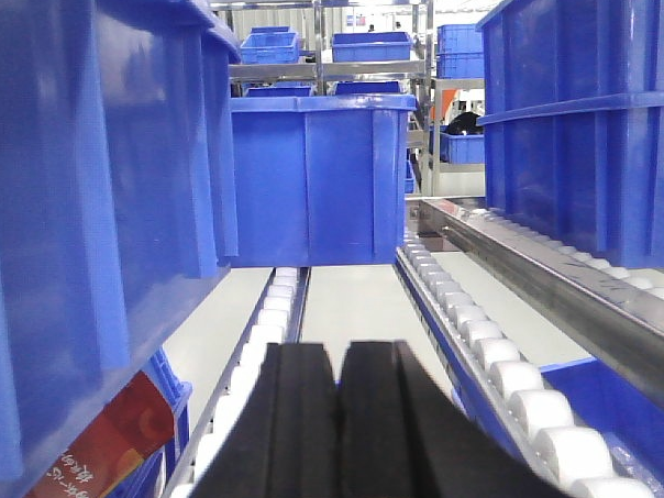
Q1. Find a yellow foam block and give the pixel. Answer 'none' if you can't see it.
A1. none

Q2. Pick the nearer of the point at <292, 191> and the point at <91, 36>.
A2. The point at <91, 36>

Q3. What is the depth value of the point at <594, 288> (inches)?
A3. 18.3 in

Q4. What depth does the camera see the blue bin @ <89, 150> at (inches)? Answer 'none' if you can't see it.
A4. 7.7 in

